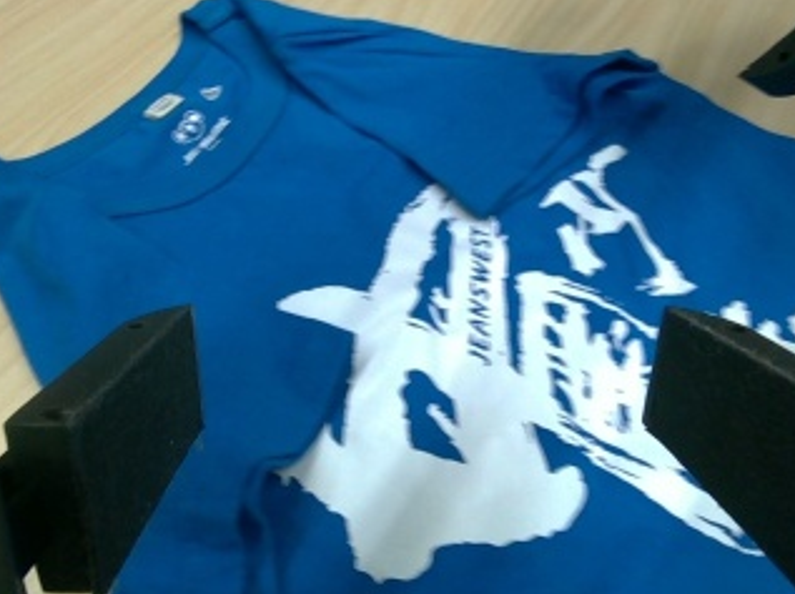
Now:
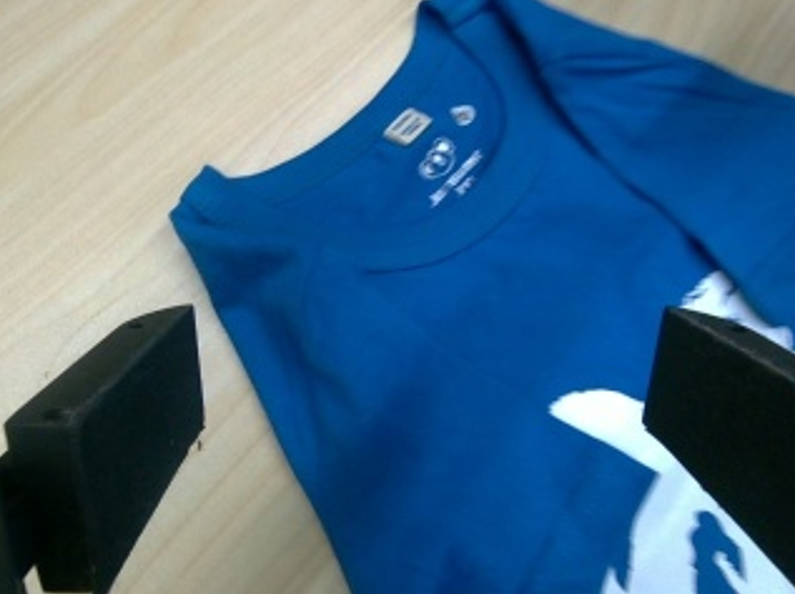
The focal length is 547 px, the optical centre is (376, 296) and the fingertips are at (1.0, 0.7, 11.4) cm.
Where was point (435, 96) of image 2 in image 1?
[192, 82]
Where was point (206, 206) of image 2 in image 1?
out of view
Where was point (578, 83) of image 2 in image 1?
[302, 55]
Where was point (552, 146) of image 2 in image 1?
[288, 106]
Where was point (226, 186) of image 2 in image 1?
[1, 166]
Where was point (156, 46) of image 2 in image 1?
out of view
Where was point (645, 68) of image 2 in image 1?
[360, 38]
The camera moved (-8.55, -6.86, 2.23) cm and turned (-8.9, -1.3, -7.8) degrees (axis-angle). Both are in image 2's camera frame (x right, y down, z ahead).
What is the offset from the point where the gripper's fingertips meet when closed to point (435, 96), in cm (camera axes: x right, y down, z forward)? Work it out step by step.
In image 1: (192, 82)
Lens distortion: small
Without the rotation = (192, 82) rotated by (8.9, 1.3, 7.8) degrees = (230, -46)
Parallax in x = 230 - 435 = -205 px
Pixels from centre = 230 - 376 = -146 px
Depth = (focal length * move right - pixels from centre * move ahead) / parallax = (547 * (-8.55) - (-146) * 2.23) / (-205) = (-4676.85 - (-325.58)) / (-205) = -4351.27 / (-205) = 21.2 cm
Right of the camera = (x - centre x) * depth / focal length = (435 - 376) * 21.2 / 547 = 2.3 cm
Down from the camera = (y - centre y) * depth / focal length = (96 - 296) * 21.2 / 547 = -7.8 cm
From the fingertips = (right, down, depth) - fingertips = (2.3, -7.8, 21.2) - (1.0, 0.7, 11.4) = (1.3, -8.5, 9.8) cm
Between the fingers? no
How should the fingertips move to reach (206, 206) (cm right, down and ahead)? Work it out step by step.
In image 1: out of view, so can't triangulate
Depth ~ 18.1 cm
Right of the camera = (x - centre x) * depth / focal length = (206 - 376) * 18.1 / 547 = -5.6 cm
Down from the camera = (y - centre y) * depth / focal length = (206 - 296) * 18.1 / 547 = -3.0 cm
From the fingertips = (right, down, depth) - fingertips = (-5.6, -3.0, 18.1) - (1.0, 0.7, 11.4) = (-6.6, -3.7, 6.7) cm
Between the fingers? no
